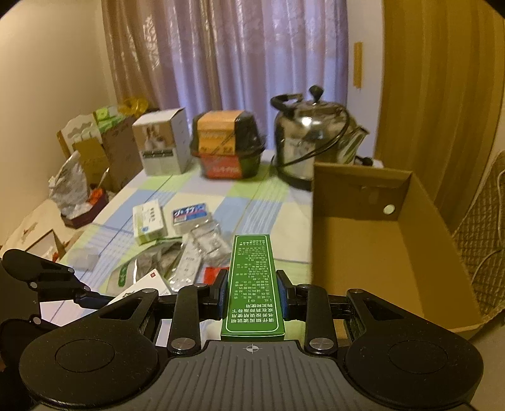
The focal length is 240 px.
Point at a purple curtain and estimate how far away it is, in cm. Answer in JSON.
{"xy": [246, 51], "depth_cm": 123.5}
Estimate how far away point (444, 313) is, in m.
0.229
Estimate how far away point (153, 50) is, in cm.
132.1
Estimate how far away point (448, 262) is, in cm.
24.3
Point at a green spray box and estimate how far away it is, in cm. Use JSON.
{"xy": [252, 285], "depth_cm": 11.5}
